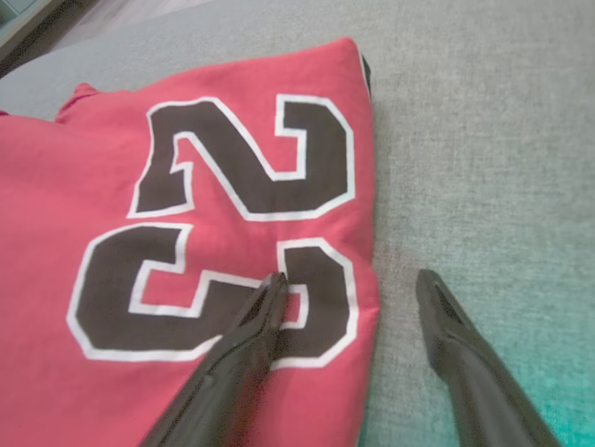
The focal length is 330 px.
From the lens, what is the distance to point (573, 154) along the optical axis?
9.2cm

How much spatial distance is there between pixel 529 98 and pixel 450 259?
2.69 inches

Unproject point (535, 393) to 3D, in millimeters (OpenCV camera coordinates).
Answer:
(56, 40, 67)

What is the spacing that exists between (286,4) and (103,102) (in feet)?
0.460

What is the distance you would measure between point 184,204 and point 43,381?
0.197ft

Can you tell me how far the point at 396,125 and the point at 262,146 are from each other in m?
0.054

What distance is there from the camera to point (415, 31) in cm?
15.5

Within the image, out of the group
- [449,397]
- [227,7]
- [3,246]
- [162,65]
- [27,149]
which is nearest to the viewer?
[449,397]

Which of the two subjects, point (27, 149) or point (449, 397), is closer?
point (449, 397)

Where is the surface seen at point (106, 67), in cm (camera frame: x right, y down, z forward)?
(-14.8, -12.1, 28.9)

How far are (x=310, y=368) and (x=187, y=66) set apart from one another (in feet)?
0.689

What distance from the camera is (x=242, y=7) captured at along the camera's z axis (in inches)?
10.26

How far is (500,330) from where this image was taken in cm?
7.6

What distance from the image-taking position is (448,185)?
4.05 inches

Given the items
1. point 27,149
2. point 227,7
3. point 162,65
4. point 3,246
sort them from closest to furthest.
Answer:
1. point 3,246
2. point 27,149
3. point 162,65
4. point 227,7

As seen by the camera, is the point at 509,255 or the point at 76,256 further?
the point at 76,256

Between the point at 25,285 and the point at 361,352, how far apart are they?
10.4 cm

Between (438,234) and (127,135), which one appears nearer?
(438,234)

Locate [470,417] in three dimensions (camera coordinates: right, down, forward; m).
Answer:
(0.035, 0.040, 0.060)

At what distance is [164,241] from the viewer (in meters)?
0.102

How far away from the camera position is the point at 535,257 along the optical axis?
3.20 inches

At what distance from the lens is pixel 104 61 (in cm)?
30.1

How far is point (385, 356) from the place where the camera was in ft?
0.279
